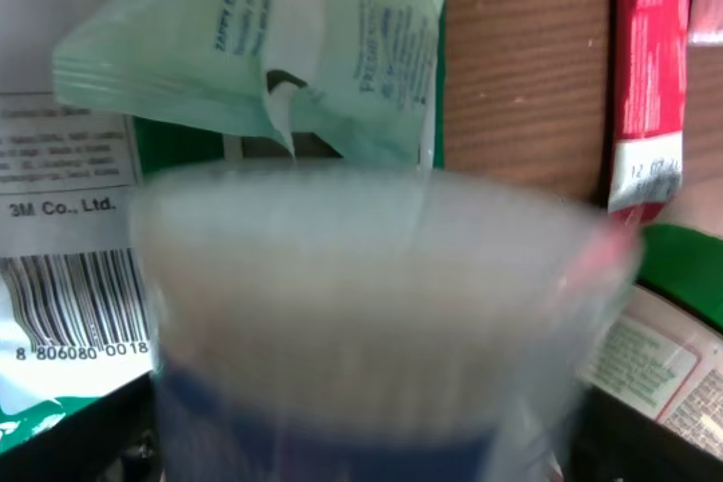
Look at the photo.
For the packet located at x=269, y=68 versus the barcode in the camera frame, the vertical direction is up.
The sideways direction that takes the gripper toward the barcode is left.
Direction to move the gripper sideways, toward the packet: left.
